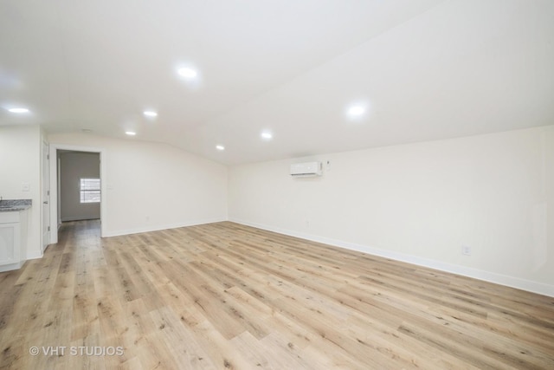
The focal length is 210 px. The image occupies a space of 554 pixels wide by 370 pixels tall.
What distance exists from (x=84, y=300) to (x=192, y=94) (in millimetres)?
2611

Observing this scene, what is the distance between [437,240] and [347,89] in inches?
101

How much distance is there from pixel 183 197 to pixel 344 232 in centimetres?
471

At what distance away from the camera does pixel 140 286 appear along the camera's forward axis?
2.62m

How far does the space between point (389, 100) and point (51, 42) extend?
10.00ft

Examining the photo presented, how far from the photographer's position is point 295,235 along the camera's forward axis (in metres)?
5.14

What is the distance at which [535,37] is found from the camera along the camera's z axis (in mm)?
1520

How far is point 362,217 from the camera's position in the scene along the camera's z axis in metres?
3.95

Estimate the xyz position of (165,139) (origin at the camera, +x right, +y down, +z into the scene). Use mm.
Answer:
(-2899, -1173, 5562)

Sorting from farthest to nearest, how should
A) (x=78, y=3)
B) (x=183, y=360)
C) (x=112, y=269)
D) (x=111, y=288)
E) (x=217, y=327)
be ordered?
(x=112, y=269) → (x=111, y=288) → (x=217, y=327) → (x=183, y=360) → (x=78, y=3)

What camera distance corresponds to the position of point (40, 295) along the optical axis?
240 cm

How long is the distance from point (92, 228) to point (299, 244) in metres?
6.12

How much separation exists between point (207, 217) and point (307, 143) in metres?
4.38

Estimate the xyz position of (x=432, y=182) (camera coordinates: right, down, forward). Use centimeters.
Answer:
(231, -4, 317)

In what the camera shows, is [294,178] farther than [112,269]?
Yes

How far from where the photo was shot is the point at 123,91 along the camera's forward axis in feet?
8.17

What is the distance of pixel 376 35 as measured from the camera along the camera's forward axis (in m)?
1.65

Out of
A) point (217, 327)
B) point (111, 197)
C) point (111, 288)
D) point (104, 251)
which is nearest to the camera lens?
point (217, 327)

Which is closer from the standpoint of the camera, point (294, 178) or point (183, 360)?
point (183, 360)

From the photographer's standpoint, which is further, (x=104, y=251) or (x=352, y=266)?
(x=104, y=251)

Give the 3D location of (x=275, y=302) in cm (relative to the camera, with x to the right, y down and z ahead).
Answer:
(-1, 124, 225)

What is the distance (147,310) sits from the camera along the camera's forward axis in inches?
83.4

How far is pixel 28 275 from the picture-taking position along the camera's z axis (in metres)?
2.93
